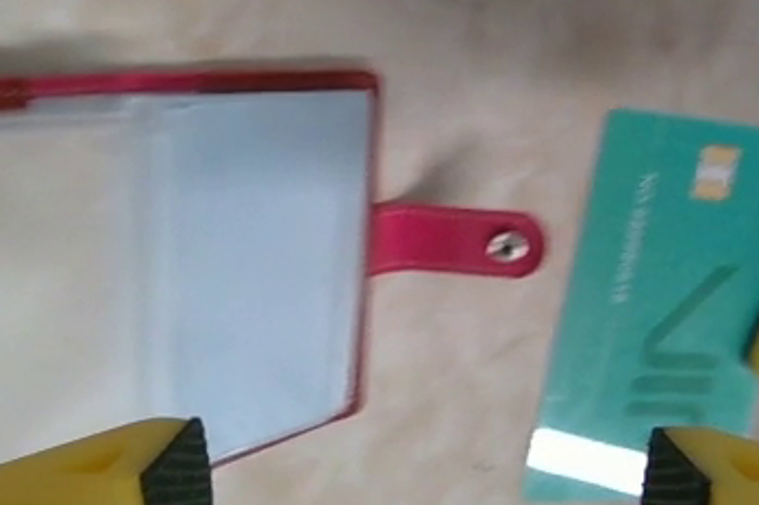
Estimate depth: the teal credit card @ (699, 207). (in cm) 17.5 cm
